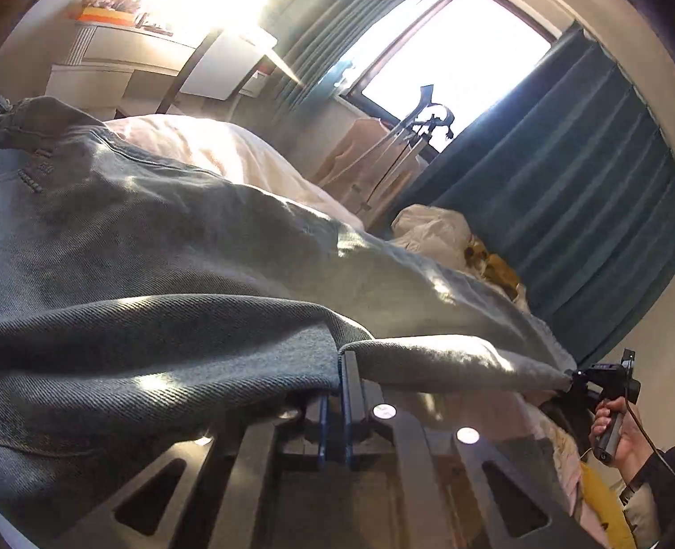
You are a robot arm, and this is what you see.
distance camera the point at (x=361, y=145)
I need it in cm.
121 centimeters
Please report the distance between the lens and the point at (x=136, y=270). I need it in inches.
4 inches
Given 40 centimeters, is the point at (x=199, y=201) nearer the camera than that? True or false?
true
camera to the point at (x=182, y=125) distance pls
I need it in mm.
293 millimeters
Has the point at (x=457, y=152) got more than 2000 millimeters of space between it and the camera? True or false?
false
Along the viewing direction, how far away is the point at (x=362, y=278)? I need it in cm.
20 centimeters
